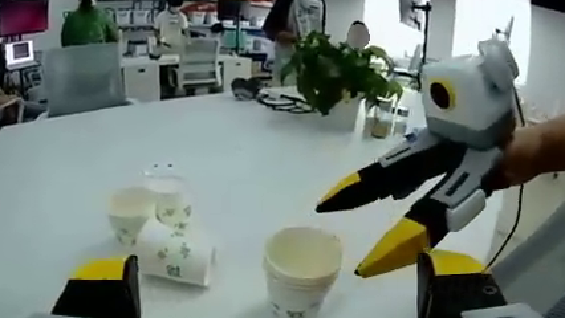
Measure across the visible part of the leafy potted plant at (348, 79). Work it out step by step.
Actual size ≈ 32.3 cm
Endpoints: (306, 37), (373, 104)
Size in the image = √((373 - 306)² + (104 - 37)²) = 95 px
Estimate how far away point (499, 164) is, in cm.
15.0
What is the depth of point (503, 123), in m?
0.158
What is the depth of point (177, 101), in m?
1.135
